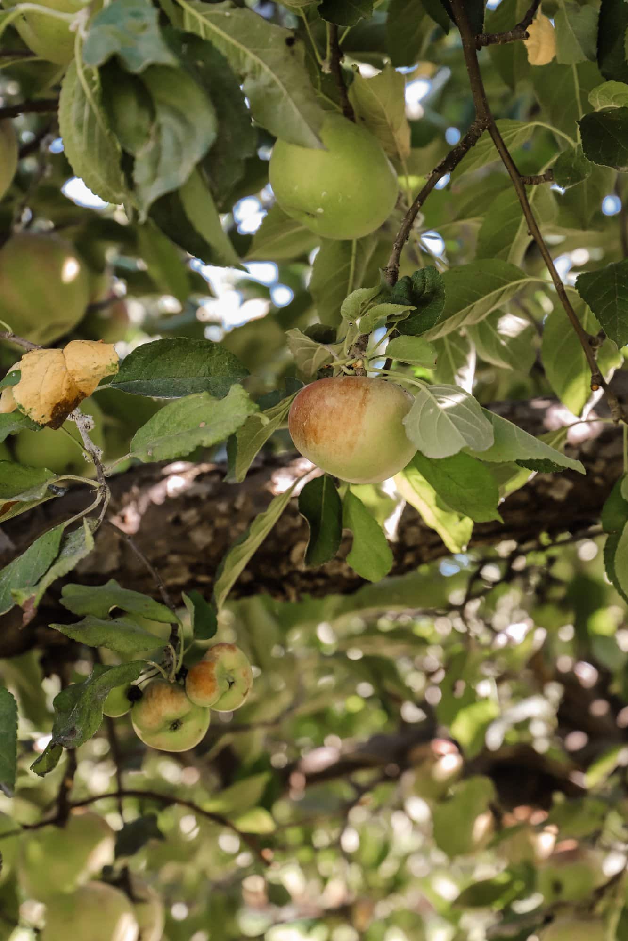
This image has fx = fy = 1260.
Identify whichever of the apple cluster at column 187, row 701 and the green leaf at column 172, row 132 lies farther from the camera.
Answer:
The apple cluster
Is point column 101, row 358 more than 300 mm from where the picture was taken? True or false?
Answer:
True
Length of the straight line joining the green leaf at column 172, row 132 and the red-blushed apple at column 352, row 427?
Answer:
179 mm
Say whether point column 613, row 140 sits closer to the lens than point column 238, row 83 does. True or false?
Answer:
False
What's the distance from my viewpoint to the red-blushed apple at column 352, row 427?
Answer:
649 mm
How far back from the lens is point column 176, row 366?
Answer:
687 mm
